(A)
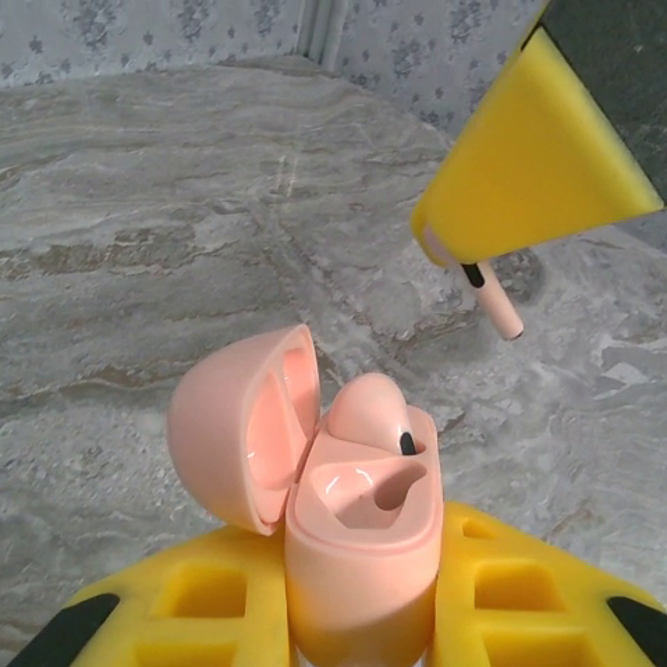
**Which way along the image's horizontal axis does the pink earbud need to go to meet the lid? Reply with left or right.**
Left

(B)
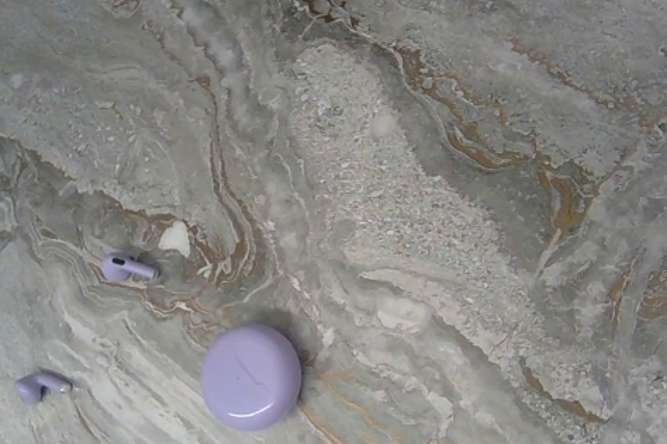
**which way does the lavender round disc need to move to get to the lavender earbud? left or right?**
Left

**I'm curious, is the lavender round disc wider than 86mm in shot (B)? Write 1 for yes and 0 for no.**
0

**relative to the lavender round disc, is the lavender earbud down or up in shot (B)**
Up

